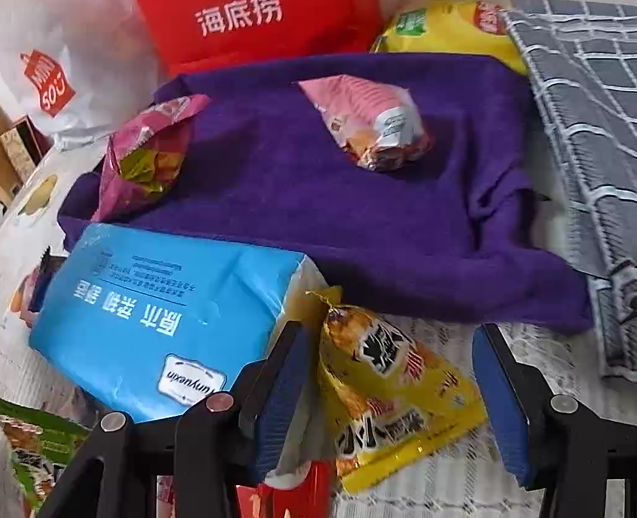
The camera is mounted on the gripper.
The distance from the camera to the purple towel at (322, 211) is 228mm.
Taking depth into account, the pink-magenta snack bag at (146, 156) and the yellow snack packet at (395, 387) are 223mm apart.
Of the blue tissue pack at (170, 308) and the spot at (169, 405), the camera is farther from the blue tissue pack at (170, 308).
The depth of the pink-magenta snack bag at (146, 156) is 240mm.
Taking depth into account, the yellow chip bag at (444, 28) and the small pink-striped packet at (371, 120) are 164mm apart.
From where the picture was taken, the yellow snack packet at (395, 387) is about 121mm away.
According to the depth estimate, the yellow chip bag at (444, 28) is 271mm from the camera.
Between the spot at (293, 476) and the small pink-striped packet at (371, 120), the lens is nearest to the spot at (293, 476).
